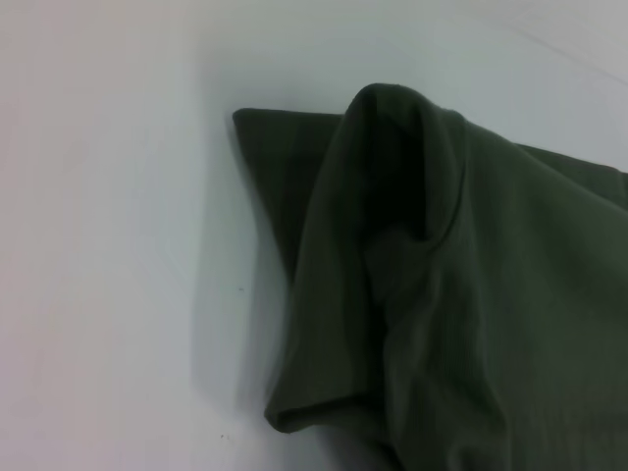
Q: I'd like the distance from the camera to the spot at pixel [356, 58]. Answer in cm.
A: 26.7
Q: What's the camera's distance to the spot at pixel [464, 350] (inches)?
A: 7.2
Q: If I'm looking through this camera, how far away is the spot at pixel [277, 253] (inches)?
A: 8.2
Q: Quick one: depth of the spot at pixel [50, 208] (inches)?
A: 6.8
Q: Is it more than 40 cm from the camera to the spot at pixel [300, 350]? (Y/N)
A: N
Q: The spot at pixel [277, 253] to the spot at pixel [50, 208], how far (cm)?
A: 7.3
